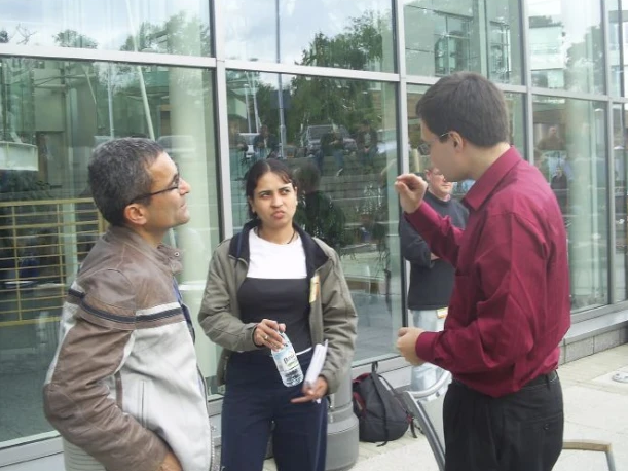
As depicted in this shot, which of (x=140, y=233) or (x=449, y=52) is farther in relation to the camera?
(x=449, y=52)

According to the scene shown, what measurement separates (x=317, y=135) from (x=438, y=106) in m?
3.82

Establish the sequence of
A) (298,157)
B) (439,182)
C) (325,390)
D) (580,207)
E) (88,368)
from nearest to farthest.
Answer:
1. (88,368)
2. (325,390)
3. (439,182)
4. (298,157)
5. (580,207)

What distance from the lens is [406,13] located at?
661cm

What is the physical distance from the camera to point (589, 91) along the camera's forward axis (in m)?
8.73

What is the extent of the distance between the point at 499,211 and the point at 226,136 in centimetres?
342

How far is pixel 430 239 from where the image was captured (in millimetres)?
2874

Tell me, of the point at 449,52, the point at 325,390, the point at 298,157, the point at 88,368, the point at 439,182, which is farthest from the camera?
the point at 449,52

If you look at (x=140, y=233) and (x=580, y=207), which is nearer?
(x=140, y=233)

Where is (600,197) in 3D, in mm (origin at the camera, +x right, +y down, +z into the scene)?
(3404, -445, 8925)

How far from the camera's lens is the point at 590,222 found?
29.0ft

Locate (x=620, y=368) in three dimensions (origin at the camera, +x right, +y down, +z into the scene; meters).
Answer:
(3.03, 1.32, 7.42)

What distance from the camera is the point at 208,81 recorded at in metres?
5.26

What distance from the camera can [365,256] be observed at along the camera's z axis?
255 inches

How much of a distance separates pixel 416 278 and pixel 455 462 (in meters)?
2.74

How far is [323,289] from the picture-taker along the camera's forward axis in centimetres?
332

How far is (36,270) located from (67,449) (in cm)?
274

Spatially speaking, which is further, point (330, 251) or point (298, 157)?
point (298, 157)

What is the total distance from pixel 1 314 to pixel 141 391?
2.83 meters

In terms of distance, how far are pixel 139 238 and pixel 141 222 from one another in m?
0.04

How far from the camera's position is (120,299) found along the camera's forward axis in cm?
188

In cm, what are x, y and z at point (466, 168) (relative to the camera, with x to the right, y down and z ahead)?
(46, -20, 228)

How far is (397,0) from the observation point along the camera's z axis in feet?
21.2
